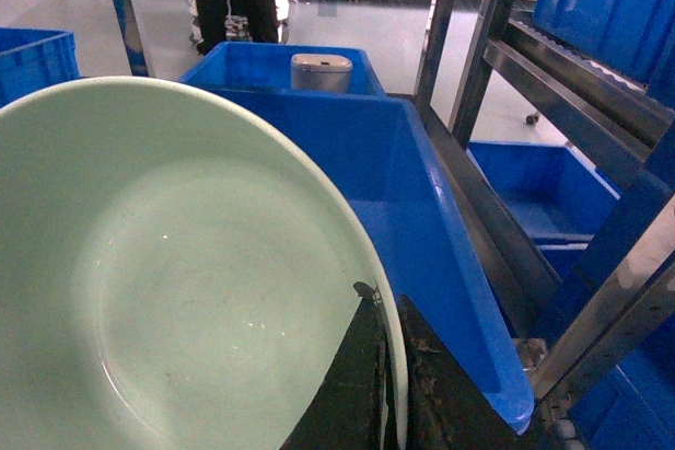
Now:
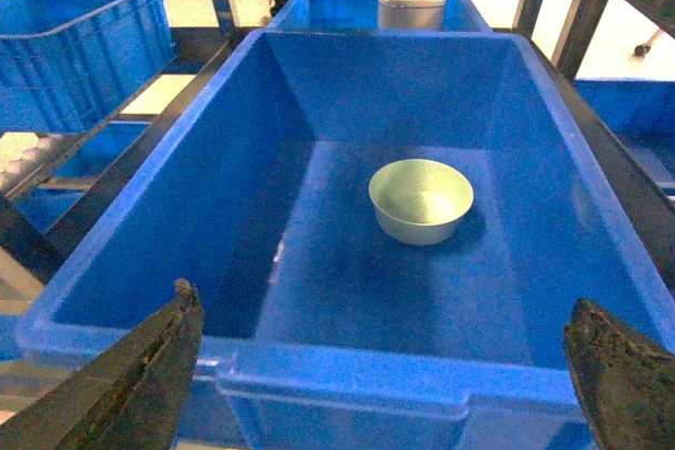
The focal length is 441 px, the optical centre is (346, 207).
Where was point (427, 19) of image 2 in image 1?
[334, 82]
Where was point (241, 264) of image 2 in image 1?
hidden
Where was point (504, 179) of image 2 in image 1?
[397, 229]
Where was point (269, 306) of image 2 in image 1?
hidden
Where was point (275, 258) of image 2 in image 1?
hidden
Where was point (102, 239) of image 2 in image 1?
out of view
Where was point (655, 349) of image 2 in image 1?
on the gripper
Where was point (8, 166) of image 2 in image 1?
out of view
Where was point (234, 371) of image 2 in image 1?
hidden
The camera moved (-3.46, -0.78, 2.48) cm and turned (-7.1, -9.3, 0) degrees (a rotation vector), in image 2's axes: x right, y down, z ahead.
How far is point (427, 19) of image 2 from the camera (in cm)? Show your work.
Match in image 1: (334, 82)
Lens distortion: small
With the camera's turn undone = (334, 82) rotated by (7.1, 9.3, 0) degrees = (407, 19)
Disparity in x = 407 − 427 = -20 px
Pixels from centre = 407 − 346 = 61 px
Depth = (focal length × move right − pixels from centre × move ahead) / disparity = (441 × (-3.46) − 61 × 2.48) / (-20) = (-1525.86 − 151.28) / (-20) = -1677.14 / (-20) = 83.9 cm
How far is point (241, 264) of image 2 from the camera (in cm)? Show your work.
Match in image 1: hidden, so can't triangulate
Depth by eye ≈ 49.5 cm
